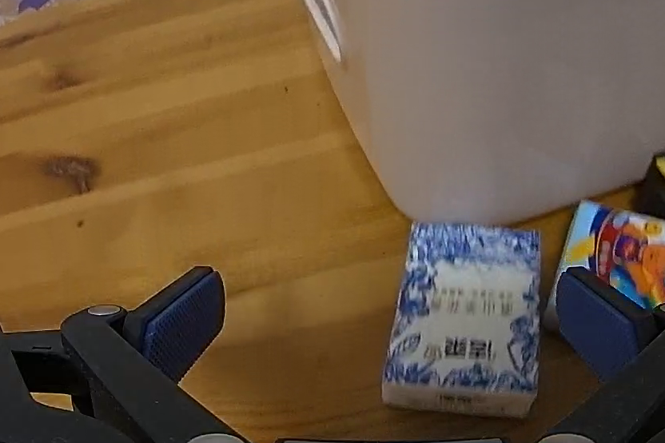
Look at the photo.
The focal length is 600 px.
right or left: where does the blue-and-white patterned box at pixel (x=466, y=329) have to go to get to the colourful cartoon packet at pixel (x=650, y=261)?
A) left B) right
B)
As seen in the frame, should the beige plastic bin at pixel (x=594, y=9) be carried up or down to reach the colourful cartoon packet at pixel (x=650, y=261)?
A) up B) down
B)
Is the blue-and-white patterned box at pixel (x=466, y=329) on the right-hand or left-hand side of the beige plastic bin at pixel (x=594, y=9) in this picture?
A) right B) left
B)
